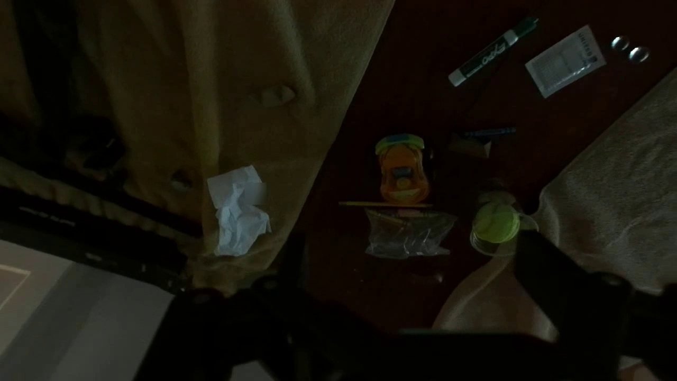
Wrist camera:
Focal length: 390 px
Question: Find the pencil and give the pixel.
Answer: (365, 203)

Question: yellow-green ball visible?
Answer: yes

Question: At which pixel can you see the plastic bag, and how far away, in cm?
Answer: (409, 238), 69.7 centimetres

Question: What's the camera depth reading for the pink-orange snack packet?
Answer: I can't find the pink-orange snack packet in this picture.

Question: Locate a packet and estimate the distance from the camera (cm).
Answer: (566, 61), 50.2 centimetres

